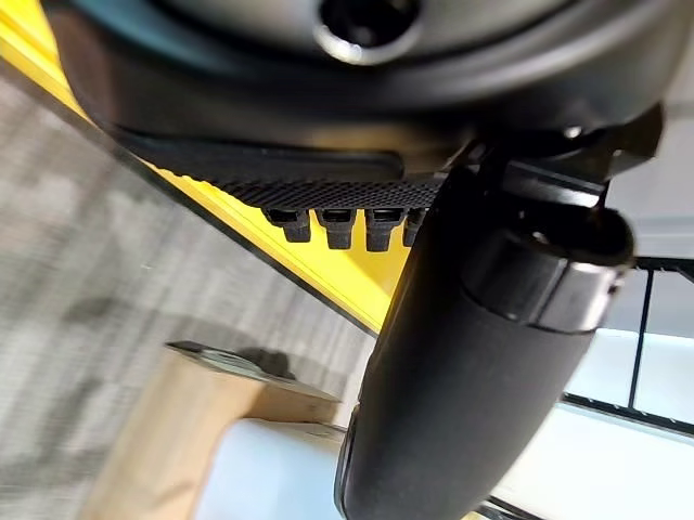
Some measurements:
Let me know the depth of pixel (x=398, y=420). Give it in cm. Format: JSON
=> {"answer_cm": 7.5}
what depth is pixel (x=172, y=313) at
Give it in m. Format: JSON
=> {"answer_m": 0.644}
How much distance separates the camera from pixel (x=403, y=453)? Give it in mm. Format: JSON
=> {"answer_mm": 76}
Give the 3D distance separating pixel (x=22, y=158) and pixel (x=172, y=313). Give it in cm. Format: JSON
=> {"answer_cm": 32.5}
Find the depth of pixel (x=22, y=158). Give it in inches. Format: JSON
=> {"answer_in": 17.9}
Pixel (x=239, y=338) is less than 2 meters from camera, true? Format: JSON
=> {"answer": true}
